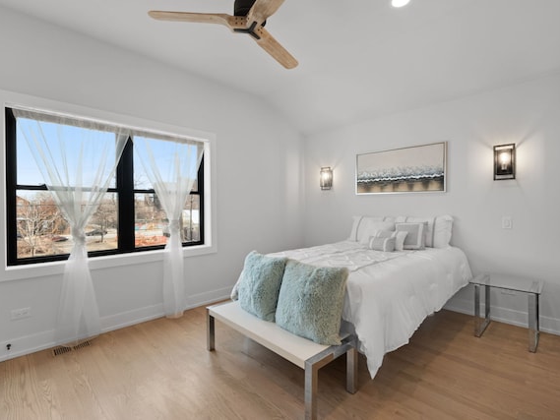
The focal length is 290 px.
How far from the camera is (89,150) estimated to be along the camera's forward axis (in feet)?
9.42

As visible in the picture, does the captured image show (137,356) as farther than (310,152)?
No

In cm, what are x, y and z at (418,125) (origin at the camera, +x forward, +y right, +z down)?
(365, 178, -108)

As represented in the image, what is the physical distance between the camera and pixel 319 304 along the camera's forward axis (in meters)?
1.90

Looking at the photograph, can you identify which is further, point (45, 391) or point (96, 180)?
point (96, 180)

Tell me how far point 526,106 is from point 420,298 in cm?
229

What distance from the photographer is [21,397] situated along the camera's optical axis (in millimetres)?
1968

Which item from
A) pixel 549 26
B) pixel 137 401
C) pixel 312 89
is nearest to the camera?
pixel 137 401

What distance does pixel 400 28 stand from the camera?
8.56 ft

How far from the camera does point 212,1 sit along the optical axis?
233 centimetres

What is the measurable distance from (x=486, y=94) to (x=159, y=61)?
365 cm

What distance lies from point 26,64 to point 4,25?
0.30 metres

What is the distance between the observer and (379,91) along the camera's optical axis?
356cm

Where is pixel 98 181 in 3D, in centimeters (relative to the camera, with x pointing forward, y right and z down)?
(289, -178, -28)

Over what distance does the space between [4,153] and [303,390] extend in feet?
9.79

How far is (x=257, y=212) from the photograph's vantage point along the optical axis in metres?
4.27

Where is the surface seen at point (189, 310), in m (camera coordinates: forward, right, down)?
(3.50, -1.08, 1.21)

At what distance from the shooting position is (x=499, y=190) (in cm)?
305

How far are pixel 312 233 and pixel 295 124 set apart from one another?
1844 millimetres

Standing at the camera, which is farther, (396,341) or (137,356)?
(137,356)

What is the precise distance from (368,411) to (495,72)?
3296 mm

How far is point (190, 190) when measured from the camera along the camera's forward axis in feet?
11.7

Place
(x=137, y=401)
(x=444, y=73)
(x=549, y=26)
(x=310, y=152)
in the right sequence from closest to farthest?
(x=137, y=401), (x=549, y=26), (x=444, y=73), (x=310, y=152)
